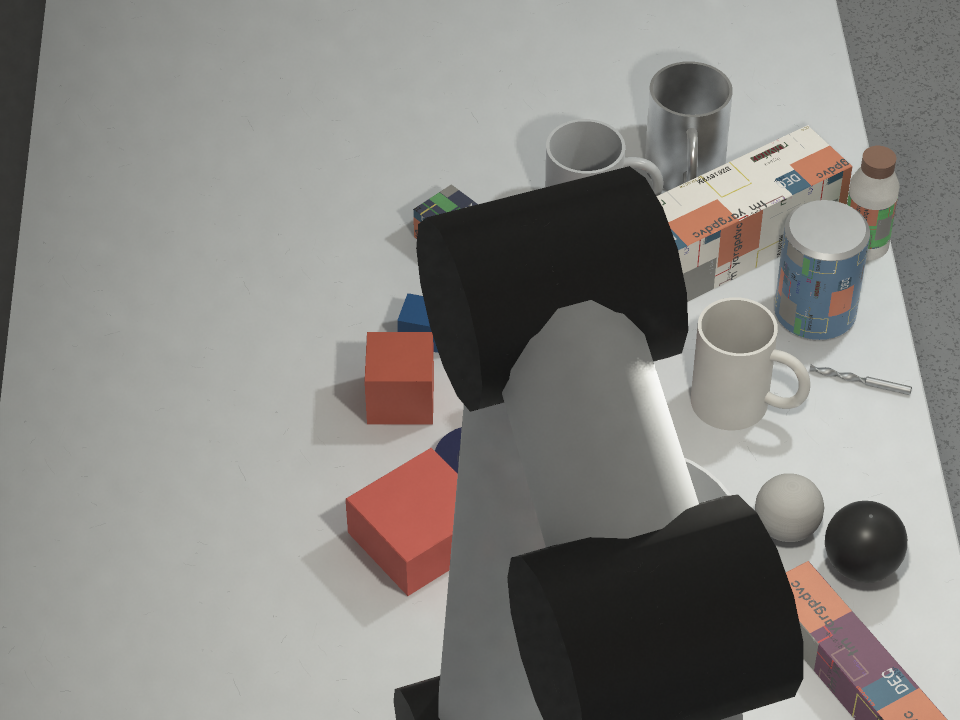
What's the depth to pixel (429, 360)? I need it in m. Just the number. 2.05
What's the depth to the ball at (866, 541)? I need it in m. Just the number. 1.92
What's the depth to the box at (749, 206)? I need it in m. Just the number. 2.15
